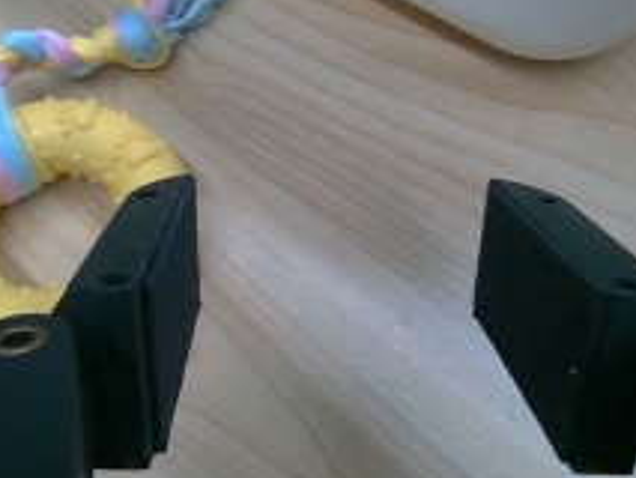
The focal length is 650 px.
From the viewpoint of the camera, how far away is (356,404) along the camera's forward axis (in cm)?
15.0

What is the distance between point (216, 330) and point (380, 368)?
0.040m

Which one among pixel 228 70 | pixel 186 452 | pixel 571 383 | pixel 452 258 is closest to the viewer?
pixel 571 383

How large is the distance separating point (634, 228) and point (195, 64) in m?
0.129

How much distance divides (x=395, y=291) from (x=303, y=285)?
0.023 m

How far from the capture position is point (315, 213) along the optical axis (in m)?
0.170

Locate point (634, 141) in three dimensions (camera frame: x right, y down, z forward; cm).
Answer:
(8.8, -2.7, 18.4)

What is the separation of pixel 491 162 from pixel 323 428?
3.30 inches

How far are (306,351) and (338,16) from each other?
10.5 centimetres

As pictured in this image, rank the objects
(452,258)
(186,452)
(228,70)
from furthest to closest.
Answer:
(228,70), (452,258), (186,452)

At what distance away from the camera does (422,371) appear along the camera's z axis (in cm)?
15.4

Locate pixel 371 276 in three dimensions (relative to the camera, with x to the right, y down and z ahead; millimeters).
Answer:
(13, 9, 163)

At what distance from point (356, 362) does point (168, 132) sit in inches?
3.17

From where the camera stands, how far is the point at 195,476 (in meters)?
0.142

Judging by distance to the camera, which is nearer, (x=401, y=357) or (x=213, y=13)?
(x=401, y=357)

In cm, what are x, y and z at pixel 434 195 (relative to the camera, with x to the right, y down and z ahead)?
(3.1, -1.2, 17.3)

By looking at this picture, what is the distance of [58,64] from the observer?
0.565ft

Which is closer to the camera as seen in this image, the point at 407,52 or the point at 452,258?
the point at 452,258

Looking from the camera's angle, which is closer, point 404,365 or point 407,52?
point 404,365

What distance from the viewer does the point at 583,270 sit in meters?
0.079

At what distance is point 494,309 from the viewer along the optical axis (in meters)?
0.100

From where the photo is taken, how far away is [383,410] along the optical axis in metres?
0.150

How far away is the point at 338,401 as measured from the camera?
0.493ft
